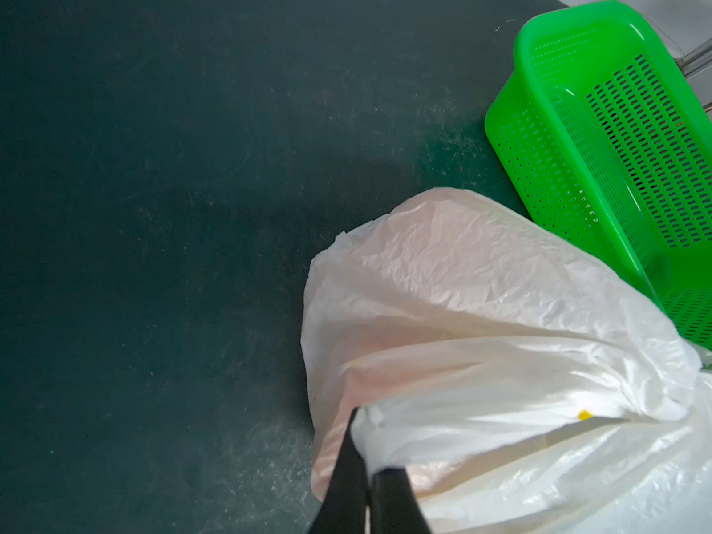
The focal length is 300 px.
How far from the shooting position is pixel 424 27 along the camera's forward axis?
1.183 feet

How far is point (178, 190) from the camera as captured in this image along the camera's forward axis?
242mm

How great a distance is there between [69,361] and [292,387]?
146 mm

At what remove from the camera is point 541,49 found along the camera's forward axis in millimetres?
309

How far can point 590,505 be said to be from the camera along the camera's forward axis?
0.337 ft

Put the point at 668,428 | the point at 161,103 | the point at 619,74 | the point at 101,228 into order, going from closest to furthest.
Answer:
the point at 668,428, the point at 101,228, the point at 161,103, the point at 619,74

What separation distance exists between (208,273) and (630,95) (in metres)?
0.531

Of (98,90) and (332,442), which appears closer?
(332,442)

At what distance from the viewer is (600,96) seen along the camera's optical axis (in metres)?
0.390

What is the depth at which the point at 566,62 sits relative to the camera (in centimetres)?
36.2

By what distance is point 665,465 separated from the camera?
0.335ft

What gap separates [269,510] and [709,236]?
1.856 ft

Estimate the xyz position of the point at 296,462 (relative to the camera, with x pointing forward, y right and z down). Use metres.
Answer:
(0.233, -0.045, 0.139)

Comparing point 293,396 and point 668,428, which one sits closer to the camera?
point 668,428

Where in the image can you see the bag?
[406, 277]

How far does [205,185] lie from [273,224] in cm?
6.0

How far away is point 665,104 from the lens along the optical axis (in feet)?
1.149

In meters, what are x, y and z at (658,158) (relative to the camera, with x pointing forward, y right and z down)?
(0.371, 0.394, -0.132)
